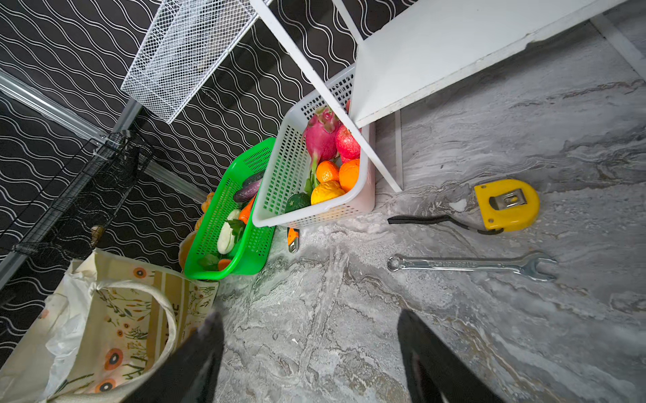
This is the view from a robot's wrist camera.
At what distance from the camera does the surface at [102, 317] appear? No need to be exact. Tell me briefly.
Close to 40 centimetres.

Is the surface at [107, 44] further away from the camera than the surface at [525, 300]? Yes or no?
yes

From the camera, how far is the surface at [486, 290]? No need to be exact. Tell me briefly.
Around 25 centimetres.

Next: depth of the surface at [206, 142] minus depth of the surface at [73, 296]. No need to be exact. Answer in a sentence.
It's 31 centimetres deeper.

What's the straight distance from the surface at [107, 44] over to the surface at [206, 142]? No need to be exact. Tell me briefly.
~31 centimetres

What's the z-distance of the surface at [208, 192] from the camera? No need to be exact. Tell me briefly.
96 centimetres from the camera.

